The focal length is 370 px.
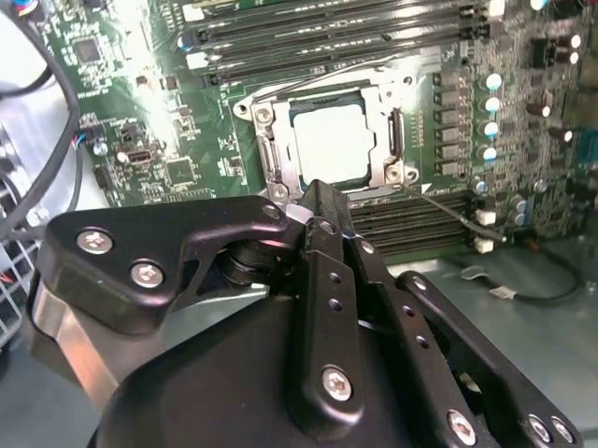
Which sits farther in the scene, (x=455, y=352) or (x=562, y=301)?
(x=562, y=301)

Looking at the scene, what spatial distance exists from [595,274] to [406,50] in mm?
166

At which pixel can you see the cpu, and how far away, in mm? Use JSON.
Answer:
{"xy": [332, 141], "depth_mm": 213}

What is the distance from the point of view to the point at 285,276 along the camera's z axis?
0.118 metres

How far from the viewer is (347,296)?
0.301ft

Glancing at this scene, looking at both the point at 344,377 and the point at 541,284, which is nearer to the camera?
the point at 344,377

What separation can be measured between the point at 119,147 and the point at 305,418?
0.680 feet

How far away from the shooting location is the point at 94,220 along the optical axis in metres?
0.078

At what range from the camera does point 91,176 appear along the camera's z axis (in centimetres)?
24.1

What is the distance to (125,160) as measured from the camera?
21.2 cm

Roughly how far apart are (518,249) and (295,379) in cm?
24.0

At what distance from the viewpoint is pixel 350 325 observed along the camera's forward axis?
0.081 metres

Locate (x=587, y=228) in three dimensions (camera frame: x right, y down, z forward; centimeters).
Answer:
(19.5, 0.5, 24.6)

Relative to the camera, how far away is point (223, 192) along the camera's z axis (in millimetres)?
234

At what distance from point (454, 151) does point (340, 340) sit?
179mm

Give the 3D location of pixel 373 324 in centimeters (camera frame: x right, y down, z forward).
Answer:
(2.0, 2.8, 9.9)

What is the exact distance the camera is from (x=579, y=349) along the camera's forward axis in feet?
0.571

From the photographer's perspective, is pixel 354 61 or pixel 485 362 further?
pixel 354 61
